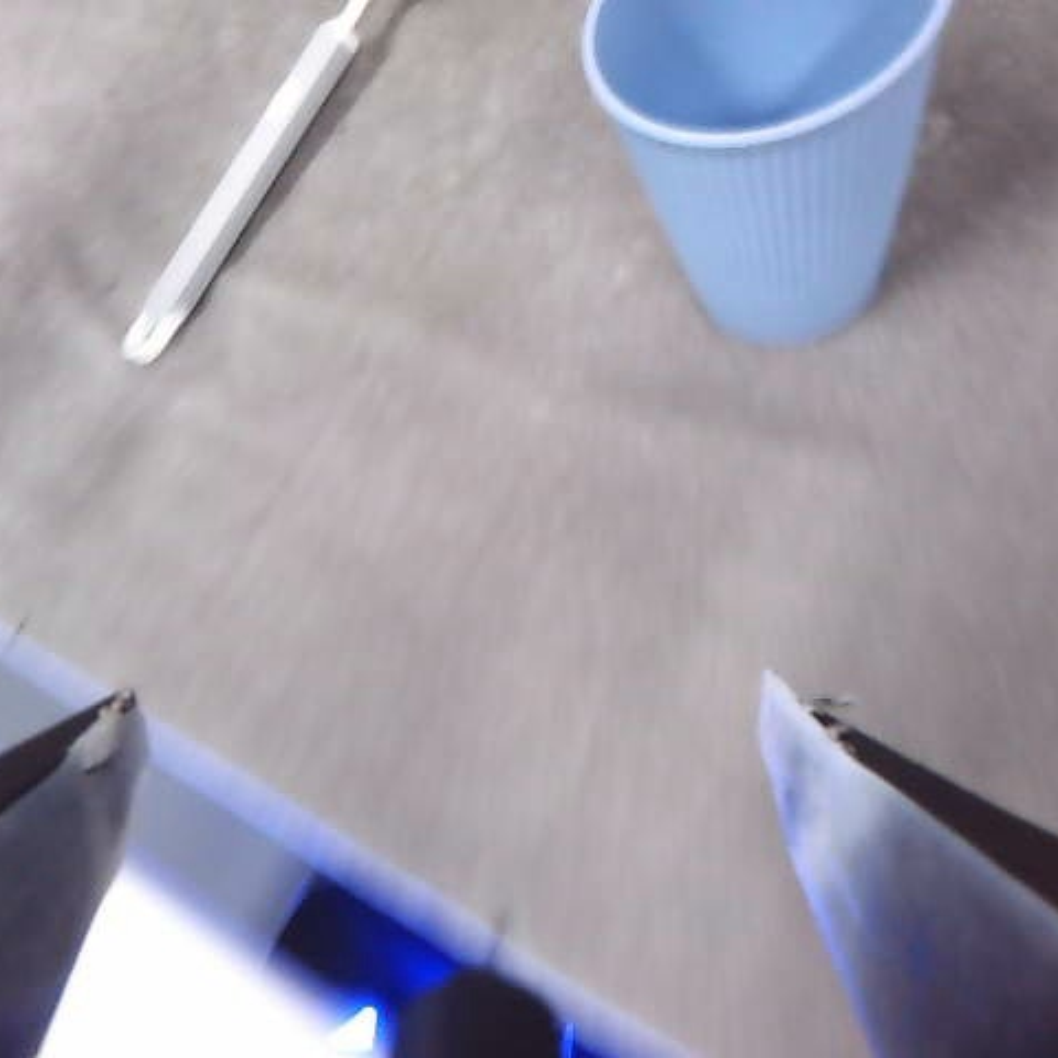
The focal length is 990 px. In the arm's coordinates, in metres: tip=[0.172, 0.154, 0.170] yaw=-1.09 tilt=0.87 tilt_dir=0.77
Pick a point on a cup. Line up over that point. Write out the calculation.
Cup: at (770, 164)
Where the gripper would land: (640, 867)
Error right in the picture ≈ 0.054 m
Error up in the picture ≈ 0.133 m
Picture right, in the arm's axes = (cos(yaw), sin(yaw)) = (cos(-1.09), sin(-1.09)) = (0.462, -0.887)
Picture up, in the arm's axes = (-sin(yaw), cos(yaw)) = (0.887, 0.462)
Move = error right × picture right + error up × picture up = 0.054 × (0.462, -0.887) + 0.133 × (0.887, 0.462) = (0.143, 0.014) m
Goal = tip + move = (0.172, 0.154) + (0.143, 0.014) = (0.315, 0.168) m
Distance to move = √(0.143² + 0.014²) = 0.144 m
Lined up to begin with (within 0.02 m)? 0.144 ≥ 0.02, so no
